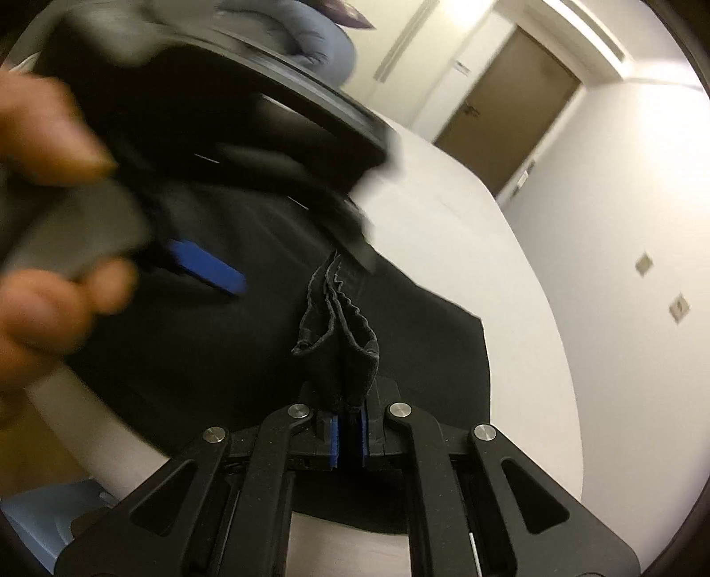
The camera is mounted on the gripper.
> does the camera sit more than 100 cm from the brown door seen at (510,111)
Yes
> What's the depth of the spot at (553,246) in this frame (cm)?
163.9 cm
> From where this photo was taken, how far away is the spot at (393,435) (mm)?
71 mm
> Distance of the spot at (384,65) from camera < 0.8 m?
No
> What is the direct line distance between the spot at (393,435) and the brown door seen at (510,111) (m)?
2.853 m
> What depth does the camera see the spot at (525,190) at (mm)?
2249 mm
